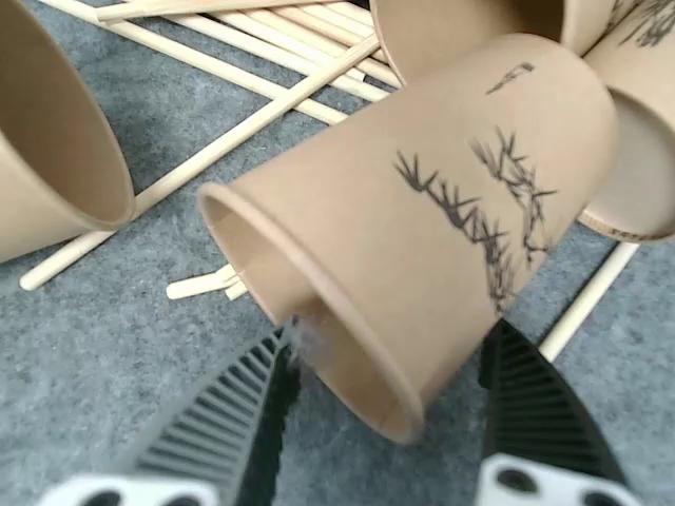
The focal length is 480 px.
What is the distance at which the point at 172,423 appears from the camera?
3.45 inches

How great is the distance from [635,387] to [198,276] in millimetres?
148

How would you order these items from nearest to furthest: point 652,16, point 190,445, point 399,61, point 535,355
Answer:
point 190,445 < point 535,355 < point 652,16 < point 399,61

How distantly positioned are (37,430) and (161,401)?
0.037 m

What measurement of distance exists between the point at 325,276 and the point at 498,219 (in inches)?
1.54

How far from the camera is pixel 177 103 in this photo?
0.571ft

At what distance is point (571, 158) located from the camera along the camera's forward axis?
0.105 m

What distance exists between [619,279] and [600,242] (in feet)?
0.046

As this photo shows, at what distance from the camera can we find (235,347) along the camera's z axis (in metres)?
0.151

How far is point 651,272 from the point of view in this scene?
168mm

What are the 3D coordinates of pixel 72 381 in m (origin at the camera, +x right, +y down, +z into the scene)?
(-0.081, 0.039, 0.147)

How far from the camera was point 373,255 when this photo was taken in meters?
0.080

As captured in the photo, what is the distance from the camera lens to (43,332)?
150 millimetres

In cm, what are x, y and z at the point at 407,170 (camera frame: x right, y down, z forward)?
(1.3, -1.6, 8.9)

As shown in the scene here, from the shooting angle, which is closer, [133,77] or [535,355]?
[535,355]

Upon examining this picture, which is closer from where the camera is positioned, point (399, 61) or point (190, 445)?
point (190, 445)

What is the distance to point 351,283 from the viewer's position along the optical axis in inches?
3.03

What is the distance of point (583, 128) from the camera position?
0.352 feet

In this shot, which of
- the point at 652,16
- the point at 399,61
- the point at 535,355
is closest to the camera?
the point at 535,355

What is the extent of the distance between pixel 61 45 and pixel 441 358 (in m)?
0.181

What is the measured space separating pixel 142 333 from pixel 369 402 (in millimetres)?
77

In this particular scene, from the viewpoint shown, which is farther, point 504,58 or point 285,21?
point 285,21

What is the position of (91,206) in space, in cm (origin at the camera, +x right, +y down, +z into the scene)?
(-7.0, -1.4, 13.8)
